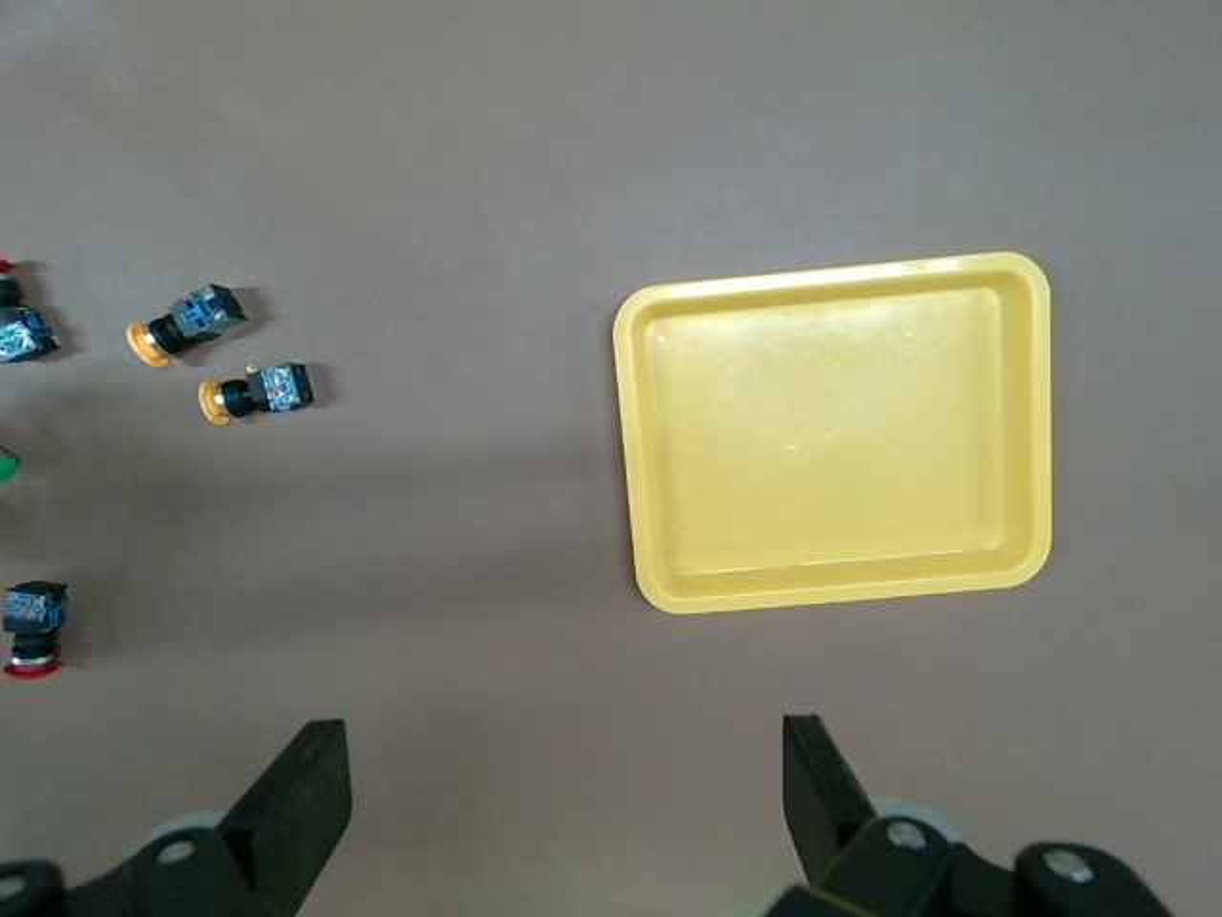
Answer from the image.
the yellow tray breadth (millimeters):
333
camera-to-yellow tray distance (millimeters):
606
